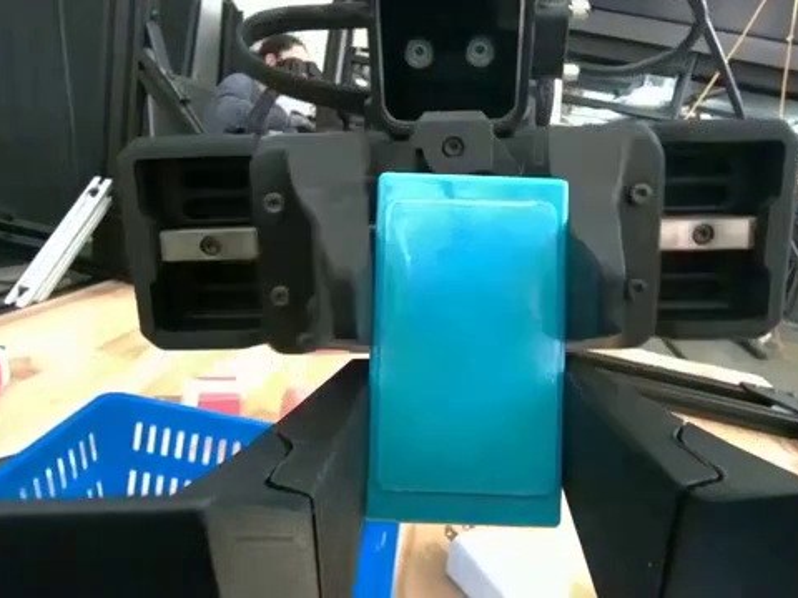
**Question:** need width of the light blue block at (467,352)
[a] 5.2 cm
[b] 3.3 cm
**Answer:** b

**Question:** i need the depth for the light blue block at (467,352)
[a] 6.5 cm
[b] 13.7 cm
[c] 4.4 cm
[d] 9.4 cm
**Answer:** d

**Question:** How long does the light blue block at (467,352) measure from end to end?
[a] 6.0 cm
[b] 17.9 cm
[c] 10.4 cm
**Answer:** a

